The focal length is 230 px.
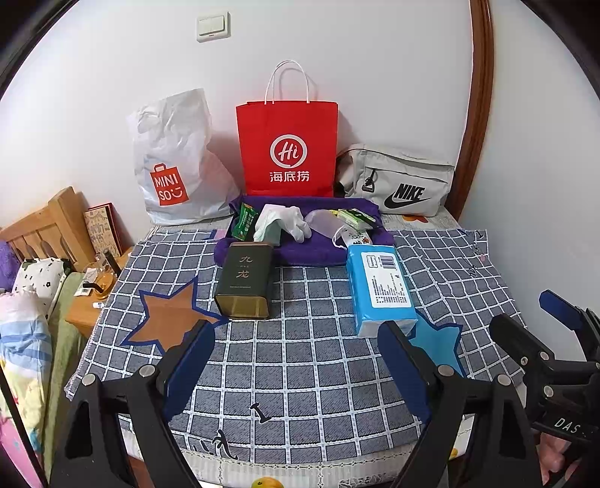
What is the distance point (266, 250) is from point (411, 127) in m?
0.585

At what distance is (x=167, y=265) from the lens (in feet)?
1.448

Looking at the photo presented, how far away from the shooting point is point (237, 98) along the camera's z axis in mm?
488

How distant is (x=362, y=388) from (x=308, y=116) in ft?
1.719

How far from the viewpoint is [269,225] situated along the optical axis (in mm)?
423

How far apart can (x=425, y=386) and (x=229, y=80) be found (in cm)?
68.0

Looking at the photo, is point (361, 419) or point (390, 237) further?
point (390, 237)

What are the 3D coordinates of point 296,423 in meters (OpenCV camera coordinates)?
(0.000, 0.206, 0.239)

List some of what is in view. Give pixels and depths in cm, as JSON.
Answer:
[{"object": "grey Nike bag", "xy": [398, 180], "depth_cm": 52.9}, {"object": "white Miniso bag", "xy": [173, 161], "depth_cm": 40.2}, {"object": "purple fabric tray", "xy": [300, 255], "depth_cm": 42.3}, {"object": "white glove", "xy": [298, 222], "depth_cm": 46.0}, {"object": "blue tissue pack", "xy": [381, 285], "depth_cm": 33.4}, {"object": "red paper bag", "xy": [287, 150], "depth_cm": 49.3}]

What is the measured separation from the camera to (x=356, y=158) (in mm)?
528

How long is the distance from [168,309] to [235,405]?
0.208m

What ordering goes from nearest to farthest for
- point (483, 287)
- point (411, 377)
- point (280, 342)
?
point (411, 377)
point (280, 342)
point (483, 287)

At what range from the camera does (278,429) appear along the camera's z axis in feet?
0.762

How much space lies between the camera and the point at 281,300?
1.274ft

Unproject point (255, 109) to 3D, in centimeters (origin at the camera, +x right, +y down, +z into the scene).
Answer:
(-9.1, -33.3, 42.2)

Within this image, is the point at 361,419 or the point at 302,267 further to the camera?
the point at 302,267

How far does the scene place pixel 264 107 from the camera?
420mm

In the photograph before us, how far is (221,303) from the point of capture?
0.332 metres
